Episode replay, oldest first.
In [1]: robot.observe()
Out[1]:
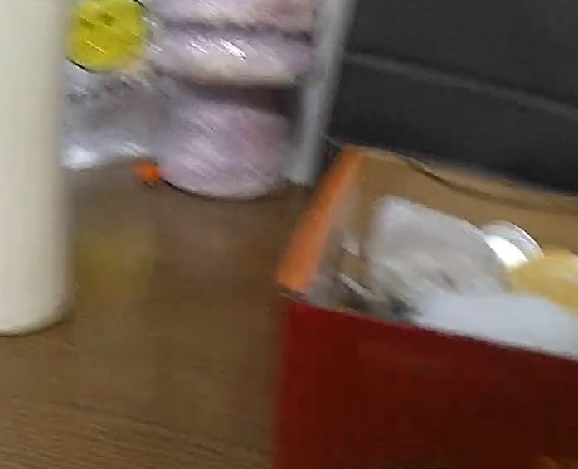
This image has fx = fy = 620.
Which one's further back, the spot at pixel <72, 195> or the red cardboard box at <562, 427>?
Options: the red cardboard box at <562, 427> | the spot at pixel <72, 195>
the spot at pixel <72, 195>

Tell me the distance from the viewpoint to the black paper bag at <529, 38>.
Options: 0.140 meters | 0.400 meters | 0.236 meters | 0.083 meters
0.400 meters

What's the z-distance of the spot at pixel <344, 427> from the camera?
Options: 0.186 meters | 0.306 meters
0.186 meters

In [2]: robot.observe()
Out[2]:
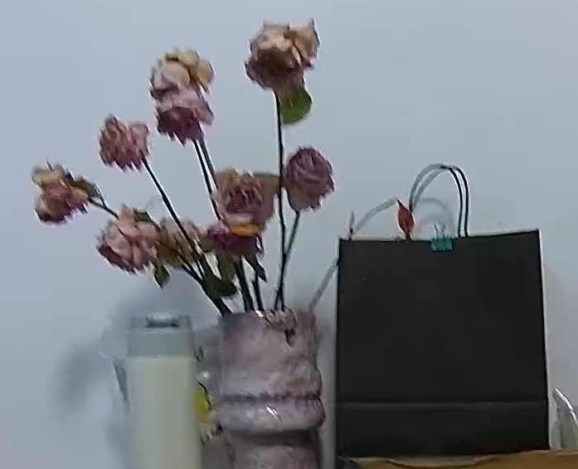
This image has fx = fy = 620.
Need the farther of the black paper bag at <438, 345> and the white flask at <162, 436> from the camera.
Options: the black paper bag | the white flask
the black paper bag

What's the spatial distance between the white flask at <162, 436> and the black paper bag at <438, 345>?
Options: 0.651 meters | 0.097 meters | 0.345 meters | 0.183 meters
0.345 meters

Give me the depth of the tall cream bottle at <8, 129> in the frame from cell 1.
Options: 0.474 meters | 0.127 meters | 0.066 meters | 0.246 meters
0.246 meters

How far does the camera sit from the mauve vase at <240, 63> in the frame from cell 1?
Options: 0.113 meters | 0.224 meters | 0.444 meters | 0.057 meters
0.444 meters

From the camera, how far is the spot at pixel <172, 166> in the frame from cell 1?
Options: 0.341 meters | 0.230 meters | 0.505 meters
0.505 meters

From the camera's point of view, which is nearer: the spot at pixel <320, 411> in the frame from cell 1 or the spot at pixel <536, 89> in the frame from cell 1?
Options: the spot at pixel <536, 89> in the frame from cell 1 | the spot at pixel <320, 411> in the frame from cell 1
the spot at pixel <320, 411> in the frame from cell 1

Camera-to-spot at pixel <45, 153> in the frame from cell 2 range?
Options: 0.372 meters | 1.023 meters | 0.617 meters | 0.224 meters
1.023 meters

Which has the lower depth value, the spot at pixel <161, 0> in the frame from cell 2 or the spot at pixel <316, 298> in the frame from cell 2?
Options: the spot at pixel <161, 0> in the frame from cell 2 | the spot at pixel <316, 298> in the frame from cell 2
the spot at pixel <316, 298> in the frame from cell 2

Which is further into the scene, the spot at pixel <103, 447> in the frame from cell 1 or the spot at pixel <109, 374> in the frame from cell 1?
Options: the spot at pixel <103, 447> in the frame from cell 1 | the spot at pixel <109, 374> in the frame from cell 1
the spot at pixel <109, 374> in the frame from cell 1

